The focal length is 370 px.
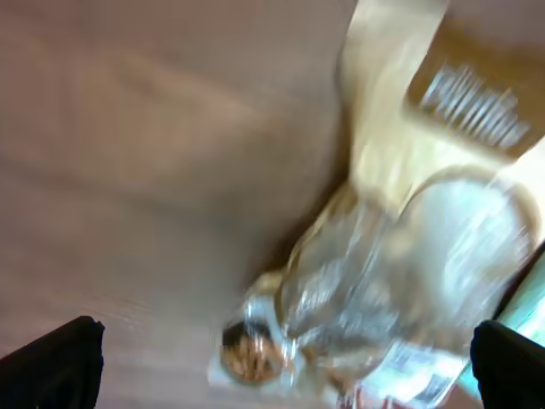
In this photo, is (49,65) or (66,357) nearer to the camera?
(66,357)

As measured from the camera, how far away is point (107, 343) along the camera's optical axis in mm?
229

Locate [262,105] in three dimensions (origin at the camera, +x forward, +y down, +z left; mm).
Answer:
(194, -52, 5)

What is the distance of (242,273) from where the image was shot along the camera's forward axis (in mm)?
213

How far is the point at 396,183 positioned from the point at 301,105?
64 mm

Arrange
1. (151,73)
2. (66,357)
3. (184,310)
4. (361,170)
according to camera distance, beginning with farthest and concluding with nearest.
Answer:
(184,310), (151,73), (361,170), (66,357)

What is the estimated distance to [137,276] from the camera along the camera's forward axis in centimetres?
21.9

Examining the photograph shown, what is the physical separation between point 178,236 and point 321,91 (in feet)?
0.367

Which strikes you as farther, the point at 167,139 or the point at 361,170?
the point at 167,139

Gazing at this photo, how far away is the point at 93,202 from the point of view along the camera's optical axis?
0.212m

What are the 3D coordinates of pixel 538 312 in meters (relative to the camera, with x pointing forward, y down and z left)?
(0.180, 0.056, -0.137)

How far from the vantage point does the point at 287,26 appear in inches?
7.29

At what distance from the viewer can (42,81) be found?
201 millimetres

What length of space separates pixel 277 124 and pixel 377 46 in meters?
0.063

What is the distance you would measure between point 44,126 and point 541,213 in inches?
10.42

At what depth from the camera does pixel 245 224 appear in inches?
8.15

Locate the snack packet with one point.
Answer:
[424, 226]

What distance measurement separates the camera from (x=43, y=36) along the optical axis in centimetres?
19.7
